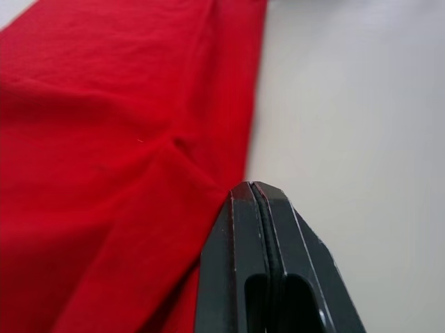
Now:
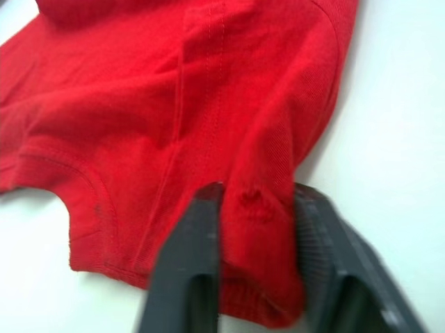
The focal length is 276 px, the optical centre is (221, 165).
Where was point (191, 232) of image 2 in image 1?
moved
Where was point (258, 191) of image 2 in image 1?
moved
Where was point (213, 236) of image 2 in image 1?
moved
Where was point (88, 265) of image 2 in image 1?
out of view
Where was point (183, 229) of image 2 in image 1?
moved
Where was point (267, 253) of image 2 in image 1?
out of view
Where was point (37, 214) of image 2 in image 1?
out of view
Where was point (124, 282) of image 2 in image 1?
out of view
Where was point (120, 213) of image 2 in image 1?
out of view
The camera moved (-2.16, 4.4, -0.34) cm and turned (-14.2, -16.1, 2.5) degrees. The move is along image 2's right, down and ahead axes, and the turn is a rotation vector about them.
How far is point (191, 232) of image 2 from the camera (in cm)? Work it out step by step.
In image 1: it moved, so can't triangulate
Estimated depth ≈ 6.2 cm
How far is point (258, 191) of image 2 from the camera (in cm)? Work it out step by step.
In image 1: it moved, so can't triangulate
Estimated depth ≈ 7.2 cm
